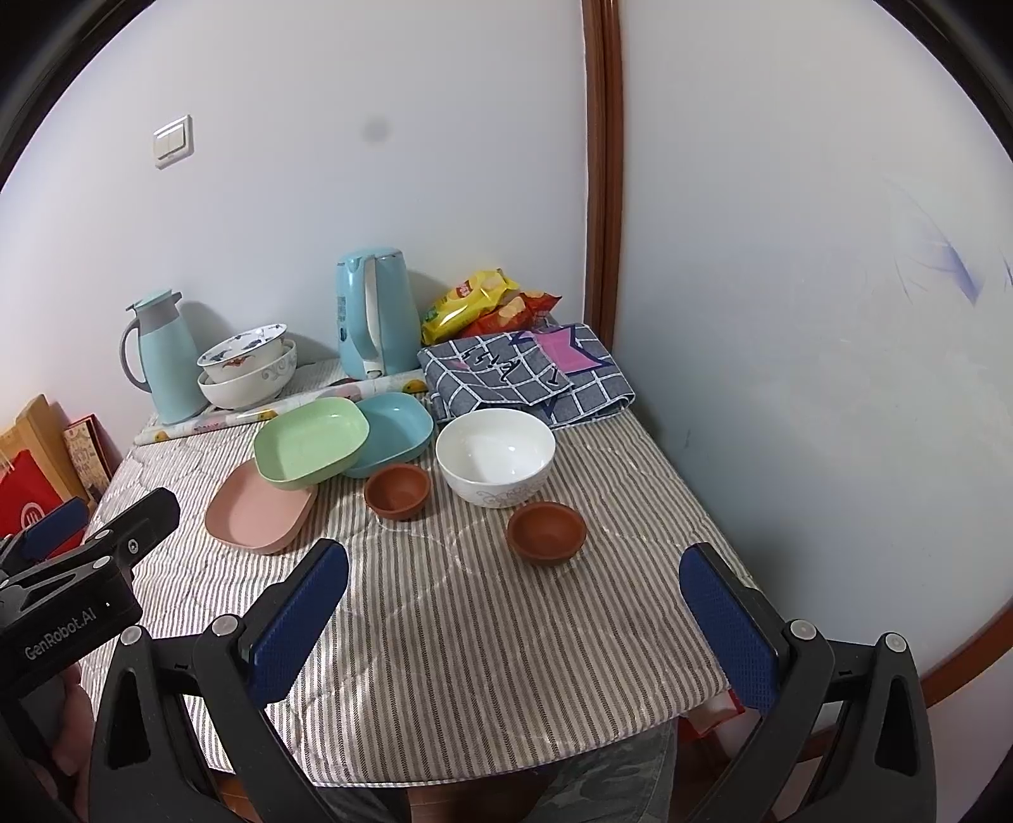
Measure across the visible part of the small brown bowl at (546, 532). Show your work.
Physical span ≈ 7.3 cm
Edges: (506, 533), (586, 533)
Span in the image = 586 − 506 = 80 px
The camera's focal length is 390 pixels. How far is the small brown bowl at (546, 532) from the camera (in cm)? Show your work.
Distance from the camera = focal length × physical span ÷ span in the image = 390 × 7.3 ÷ 80 = 35.6 cm
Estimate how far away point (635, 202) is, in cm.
58.4
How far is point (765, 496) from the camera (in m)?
0.438
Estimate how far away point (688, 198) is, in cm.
45.3
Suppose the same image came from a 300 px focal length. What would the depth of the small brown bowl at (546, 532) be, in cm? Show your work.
Distance from the camera = focal length × physical span ÷ span in the image = 300 × 7.3 ÷ 80 = 27.4 cm
